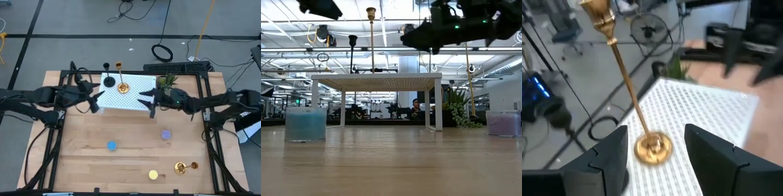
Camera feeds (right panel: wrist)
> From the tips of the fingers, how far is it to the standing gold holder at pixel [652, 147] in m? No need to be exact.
about 0.20 m
